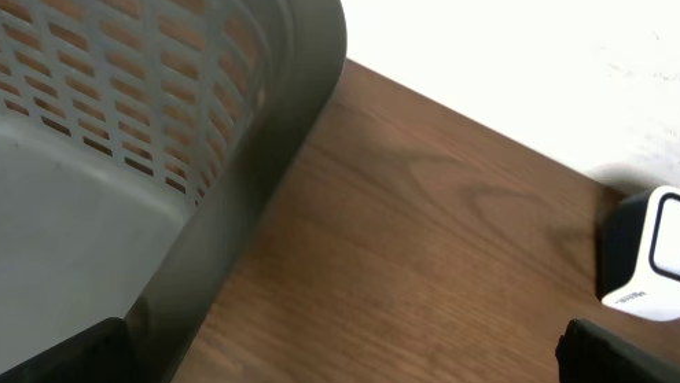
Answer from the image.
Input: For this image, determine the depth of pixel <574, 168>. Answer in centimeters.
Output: 55 centimeters
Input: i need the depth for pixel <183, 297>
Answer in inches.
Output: 4 inches
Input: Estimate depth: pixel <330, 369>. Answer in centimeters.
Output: 38 centimeters
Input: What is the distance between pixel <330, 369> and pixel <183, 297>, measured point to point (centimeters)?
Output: 30 centimeters
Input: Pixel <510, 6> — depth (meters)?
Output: 0.40 meters
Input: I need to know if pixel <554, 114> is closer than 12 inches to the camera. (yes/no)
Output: no
